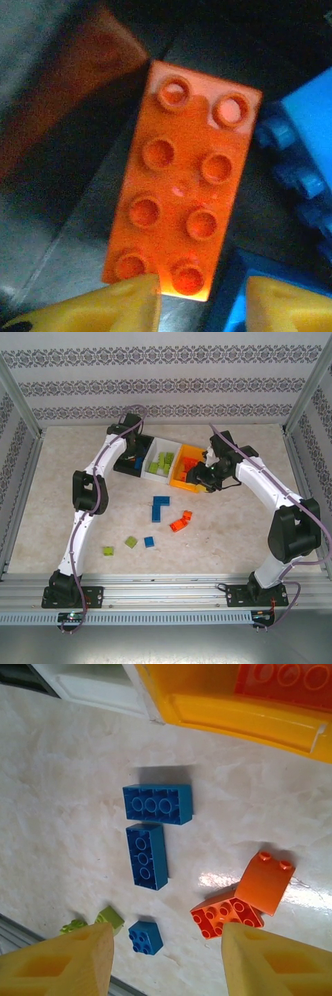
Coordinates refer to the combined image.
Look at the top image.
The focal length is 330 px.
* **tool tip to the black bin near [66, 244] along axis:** 3 centimetres
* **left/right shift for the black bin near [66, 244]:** left 5 centimetres
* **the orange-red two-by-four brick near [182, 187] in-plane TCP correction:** left 1 centimetre, up 3 centimetres
